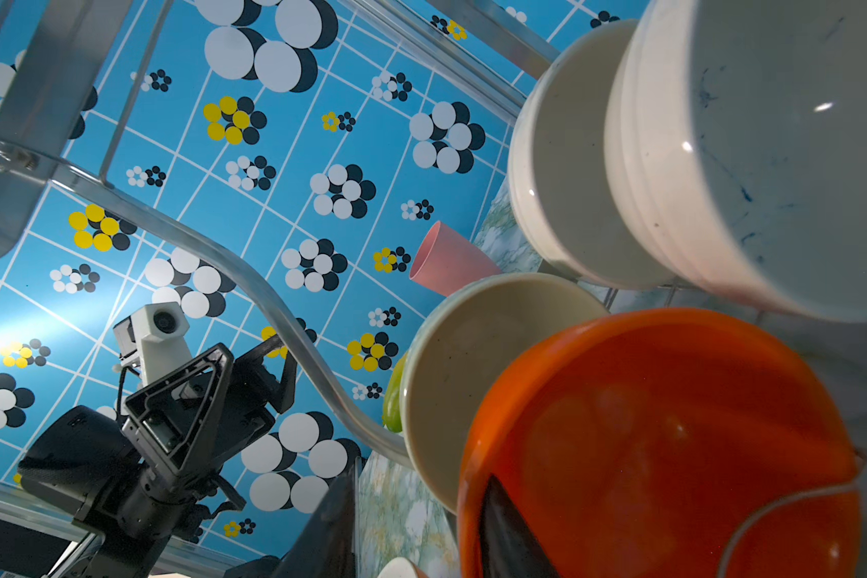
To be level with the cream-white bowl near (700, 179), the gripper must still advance 0.024 m.
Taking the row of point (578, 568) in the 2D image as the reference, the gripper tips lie above it.
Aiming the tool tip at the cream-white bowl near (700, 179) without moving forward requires 0.071 m to the right and 0.075 m up.
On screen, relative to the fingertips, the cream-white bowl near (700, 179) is higher.
